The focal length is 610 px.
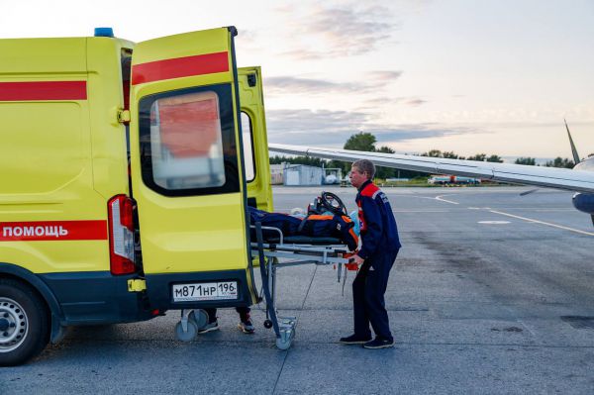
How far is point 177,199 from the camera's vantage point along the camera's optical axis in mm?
5293

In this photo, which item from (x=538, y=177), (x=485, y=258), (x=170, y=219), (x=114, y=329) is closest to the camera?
(x=170, y=219)

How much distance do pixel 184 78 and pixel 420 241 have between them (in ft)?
35.9

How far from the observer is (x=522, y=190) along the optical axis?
2062 inches

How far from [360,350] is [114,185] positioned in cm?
281

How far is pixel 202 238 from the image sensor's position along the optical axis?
5.28 m

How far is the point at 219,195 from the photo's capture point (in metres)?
5.24

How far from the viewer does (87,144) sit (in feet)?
17.7

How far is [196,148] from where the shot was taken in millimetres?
5297

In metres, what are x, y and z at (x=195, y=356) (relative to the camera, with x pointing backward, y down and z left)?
(-5.77, 1.51, 0.96)

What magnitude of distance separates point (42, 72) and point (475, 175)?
6.28m

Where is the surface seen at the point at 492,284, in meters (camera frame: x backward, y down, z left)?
(-9.42, 1.35, -3.03)

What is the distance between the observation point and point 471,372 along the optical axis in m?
5.27

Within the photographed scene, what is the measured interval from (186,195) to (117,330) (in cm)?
229

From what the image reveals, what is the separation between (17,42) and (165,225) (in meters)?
2.12

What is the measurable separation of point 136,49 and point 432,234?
499 inches

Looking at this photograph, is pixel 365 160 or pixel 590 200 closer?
pixel 365 160

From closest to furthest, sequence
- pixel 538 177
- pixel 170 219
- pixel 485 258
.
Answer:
pixel 170 219 < pixel 538 177 < pixel 485 258

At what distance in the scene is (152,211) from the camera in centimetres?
532

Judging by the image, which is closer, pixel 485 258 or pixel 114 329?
pixel 114 329

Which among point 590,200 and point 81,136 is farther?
point 590,200

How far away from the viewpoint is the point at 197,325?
6.42 m

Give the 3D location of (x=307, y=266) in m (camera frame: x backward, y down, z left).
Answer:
(-11.34, 1.29, -0.19)
